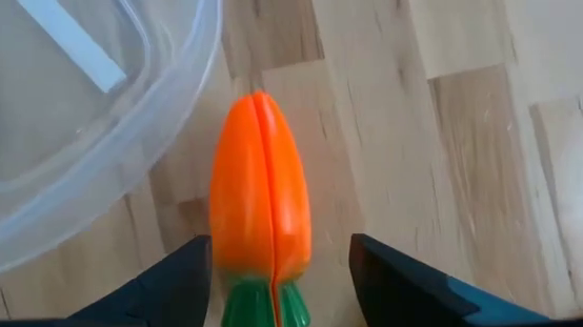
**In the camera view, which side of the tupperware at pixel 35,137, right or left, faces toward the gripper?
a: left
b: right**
b

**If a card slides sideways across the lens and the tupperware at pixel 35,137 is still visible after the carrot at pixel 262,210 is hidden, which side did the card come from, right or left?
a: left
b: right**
b

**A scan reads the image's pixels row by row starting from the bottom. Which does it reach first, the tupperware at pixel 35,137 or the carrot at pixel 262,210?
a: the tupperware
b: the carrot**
b

